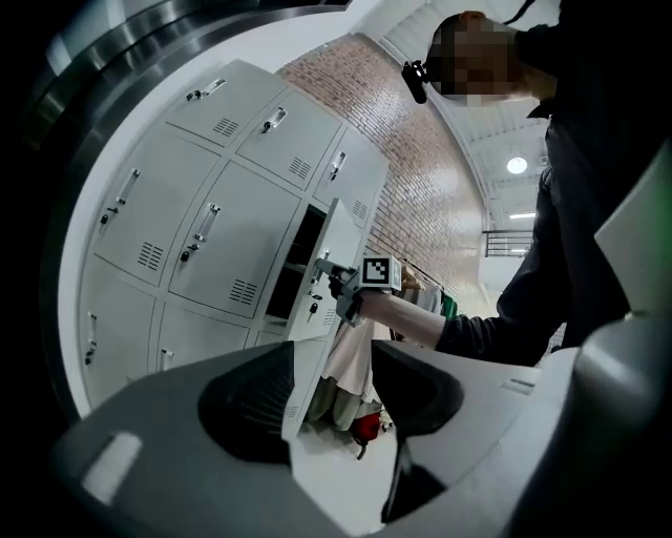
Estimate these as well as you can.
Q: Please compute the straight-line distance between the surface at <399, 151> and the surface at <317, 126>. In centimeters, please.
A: 134.8
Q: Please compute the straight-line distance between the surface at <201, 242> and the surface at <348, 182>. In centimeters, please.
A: 55.8
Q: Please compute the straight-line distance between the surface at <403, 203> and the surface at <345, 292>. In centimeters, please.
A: 148.4
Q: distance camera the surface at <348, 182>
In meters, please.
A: 0.599
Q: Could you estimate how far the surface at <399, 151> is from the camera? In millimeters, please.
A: 1399
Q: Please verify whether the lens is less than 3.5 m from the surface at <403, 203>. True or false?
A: true
